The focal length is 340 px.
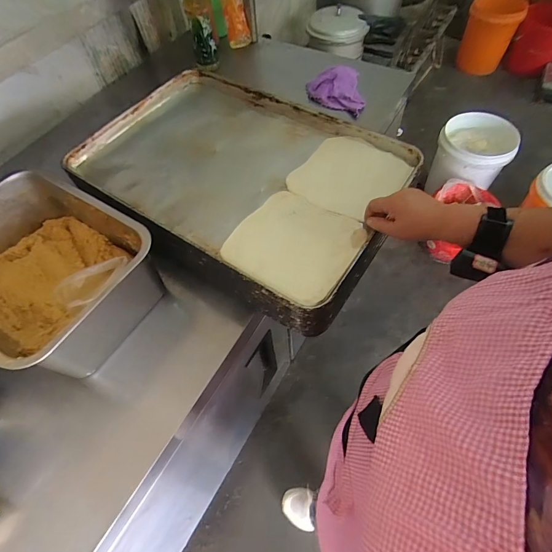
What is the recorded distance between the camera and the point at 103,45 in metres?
1.00

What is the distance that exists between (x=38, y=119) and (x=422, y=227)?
100.5cm

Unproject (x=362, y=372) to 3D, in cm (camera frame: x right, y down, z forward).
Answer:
(33.9, 37.8, 135.1)

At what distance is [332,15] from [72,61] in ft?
4.34

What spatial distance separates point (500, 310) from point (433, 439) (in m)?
0.11

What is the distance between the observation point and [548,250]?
0.41m

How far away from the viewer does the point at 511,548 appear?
16.9 cm

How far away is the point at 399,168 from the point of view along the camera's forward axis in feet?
2.17

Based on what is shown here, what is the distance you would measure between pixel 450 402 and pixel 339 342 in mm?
1200

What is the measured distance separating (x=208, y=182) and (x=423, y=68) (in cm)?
212.8

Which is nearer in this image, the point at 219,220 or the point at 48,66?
the point at 219,220

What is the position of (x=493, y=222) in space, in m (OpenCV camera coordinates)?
(0.285, -0.070, 0.452)

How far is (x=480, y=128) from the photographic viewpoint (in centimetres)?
162.8

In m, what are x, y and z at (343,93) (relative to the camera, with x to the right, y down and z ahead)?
(0.184, -0.499, 0.939)

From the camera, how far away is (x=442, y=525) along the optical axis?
20.3 centimetres

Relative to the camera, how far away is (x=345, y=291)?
587mm

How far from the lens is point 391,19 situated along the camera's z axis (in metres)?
1.93

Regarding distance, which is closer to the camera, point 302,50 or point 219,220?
point 219,220

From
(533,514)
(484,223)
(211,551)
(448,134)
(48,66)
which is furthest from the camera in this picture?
(448,134)

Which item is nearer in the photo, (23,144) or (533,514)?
(533,514)

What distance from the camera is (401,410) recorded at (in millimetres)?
278

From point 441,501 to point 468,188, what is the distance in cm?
156.1

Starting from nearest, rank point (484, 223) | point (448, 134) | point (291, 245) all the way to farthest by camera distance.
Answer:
point (484, 223) → point (291, 245) → point (448, 134)
